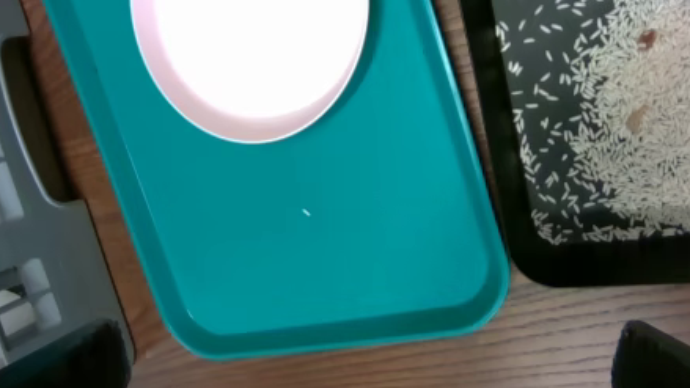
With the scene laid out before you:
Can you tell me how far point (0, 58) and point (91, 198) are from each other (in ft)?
0.454

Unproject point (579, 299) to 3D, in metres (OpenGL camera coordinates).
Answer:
(0.145, -0.065, -0.312)

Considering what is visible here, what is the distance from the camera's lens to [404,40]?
31.1 centimetres

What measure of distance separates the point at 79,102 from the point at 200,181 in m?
0.142

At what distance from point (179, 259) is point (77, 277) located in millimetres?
99

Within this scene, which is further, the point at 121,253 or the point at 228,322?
the point at 121,253

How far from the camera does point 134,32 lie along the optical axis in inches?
14.62

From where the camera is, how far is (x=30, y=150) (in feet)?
1.464

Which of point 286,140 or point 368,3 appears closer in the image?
point 368,3

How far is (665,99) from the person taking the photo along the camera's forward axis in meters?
0.260

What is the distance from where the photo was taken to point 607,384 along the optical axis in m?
0.319

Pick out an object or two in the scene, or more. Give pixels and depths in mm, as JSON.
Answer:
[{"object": "black tray", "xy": [541, 124], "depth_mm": 291}]

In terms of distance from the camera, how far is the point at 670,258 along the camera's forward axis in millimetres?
277

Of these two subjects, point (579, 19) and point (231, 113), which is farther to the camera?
point (231, 113)

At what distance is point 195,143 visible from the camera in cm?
40.5

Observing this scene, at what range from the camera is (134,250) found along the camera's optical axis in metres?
0.473

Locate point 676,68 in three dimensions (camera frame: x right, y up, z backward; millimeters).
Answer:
(173, 65, -254)

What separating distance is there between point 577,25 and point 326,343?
279 mm
